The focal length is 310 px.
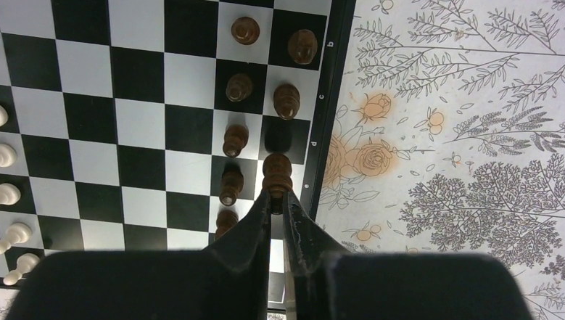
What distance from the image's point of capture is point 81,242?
23.8 centimetres

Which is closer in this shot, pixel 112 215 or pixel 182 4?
pixel 182 4

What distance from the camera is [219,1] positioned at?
0.178m

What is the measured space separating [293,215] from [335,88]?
113mm

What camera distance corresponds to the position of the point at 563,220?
253 millimetres

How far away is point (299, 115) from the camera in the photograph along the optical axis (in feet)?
0.668

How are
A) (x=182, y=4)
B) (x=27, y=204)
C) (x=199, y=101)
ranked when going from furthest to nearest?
(x=27, y=204) > (x=199, y=101) > (x=182, y=4)

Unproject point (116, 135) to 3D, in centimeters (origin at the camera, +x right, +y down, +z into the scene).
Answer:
(-11.0, -1.6, 20.7)

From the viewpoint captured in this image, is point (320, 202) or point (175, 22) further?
point (320, 202)

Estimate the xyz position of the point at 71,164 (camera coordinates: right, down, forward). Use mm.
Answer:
(-146, 3, 214)

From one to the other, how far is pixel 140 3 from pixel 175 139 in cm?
8.3

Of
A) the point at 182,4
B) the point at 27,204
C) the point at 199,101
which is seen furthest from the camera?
the point at 27,204

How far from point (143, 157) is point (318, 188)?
0.402 ft

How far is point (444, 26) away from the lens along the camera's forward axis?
0.652ft

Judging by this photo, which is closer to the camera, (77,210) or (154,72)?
(154,72)

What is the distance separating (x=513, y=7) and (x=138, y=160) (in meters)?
0.261

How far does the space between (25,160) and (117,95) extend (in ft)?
0.278

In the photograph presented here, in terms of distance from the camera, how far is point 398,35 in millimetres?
201

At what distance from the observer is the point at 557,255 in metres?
0.266

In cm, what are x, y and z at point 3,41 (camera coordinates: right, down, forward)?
(-16.6, -7.1, 18.4)

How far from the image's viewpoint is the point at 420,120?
22.2 centimetres

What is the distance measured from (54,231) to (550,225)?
39.3 cm

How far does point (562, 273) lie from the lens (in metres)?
0.274
